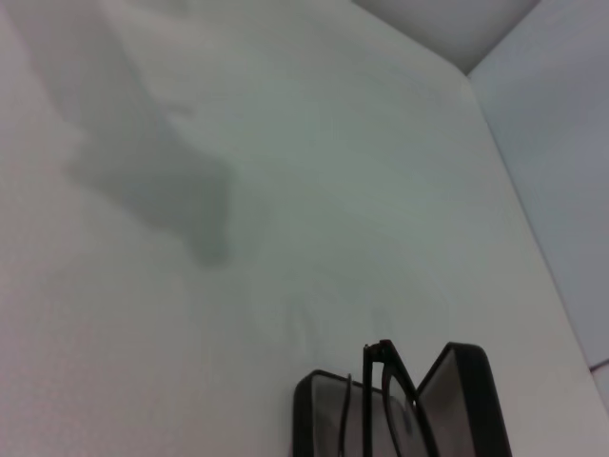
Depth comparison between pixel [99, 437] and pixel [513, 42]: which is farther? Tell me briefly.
From the camera's viewpoint, the farther of pixel [99, 437] and pixel [513, 42] is pixel [513, 42].
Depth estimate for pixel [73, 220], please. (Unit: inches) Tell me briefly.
From where the picture was taken, pixel [73, 220] is about 10.8 in away.
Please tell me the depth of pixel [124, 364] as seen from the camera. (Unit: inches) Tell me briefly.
Seen from the camera, pixel [124, 364] lies at a depth of 9.9 in.
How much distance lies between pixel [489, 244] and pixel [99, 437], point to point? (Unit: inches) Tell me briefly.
Measured in 3D, the distance from pixel [489, 244] to pixel [99, 437] is 14.3 in.
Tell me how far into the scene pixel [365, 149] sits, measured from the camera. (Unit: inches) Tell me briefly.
Pixel [365, 149] lies at roughly 18.3 in from the camera.
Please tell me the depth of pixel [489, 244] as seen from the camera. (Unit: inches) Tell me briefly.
Pixel [489, 244] is at a depth of 19.5 in.
